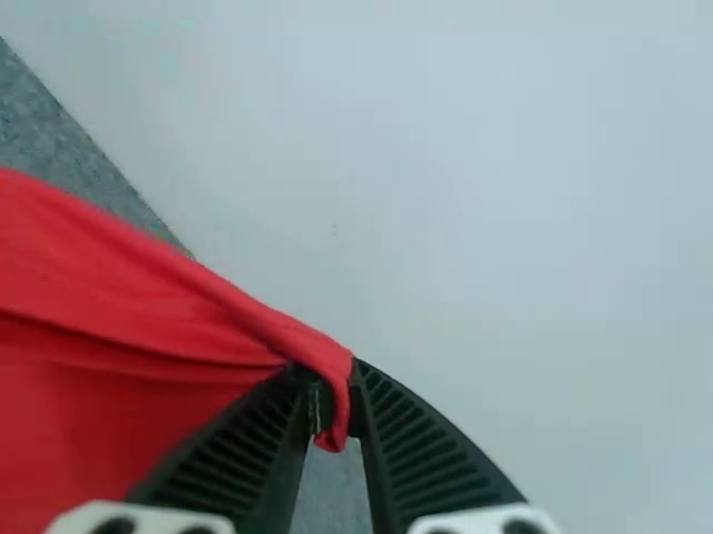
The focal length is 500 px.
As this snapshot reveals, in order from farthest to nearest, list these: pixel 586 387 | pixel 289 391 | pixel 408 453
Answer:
1. pixel 586 387
2. pixel 289 391
3. pixel 408 453

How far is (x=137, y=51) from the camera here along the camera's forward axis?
39.0cm

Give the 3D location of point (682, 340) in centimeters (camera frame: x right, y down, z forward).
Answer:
(25.8, 6.0, 41.4)

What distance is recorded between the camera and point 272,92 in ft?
1.269

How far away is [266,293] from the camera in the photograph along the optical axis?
47.7cm

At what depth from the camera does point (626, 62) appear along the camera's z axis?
330mm

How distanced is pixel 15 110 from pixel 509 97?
0.354 metres

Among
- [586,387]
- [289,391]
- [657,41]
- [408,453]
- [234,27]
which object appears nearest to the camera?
[408,453]

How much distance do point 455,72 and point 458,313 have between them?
20.2cm

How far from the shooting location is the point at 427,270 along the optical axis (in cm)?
43.3

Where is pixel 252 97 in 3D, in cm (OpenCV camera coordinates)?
(-9.0, -13.3, 39.1)

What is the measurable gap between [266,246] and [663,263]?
324 millimetres

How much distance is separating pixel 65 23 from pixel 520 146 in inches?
14.08

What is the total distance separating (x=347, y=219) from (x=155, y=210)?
171 millimetres

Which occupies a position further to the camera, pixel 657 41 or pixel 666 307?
pixel 666 307

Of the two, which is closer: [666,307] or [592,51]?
[592,51]

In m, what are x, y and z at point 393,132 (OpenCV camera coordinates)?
(0.020, -0.103, 0.383)

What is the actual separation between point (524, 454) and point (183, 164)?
0.428 metres

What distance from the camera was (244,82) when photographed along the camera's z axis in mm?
387

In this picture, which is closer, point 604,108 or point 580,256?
point 604,108

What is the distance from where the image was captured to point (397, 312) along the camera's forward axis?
462 mm

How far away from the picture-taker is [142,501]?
0.077 m

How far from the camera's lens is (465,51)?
347mm
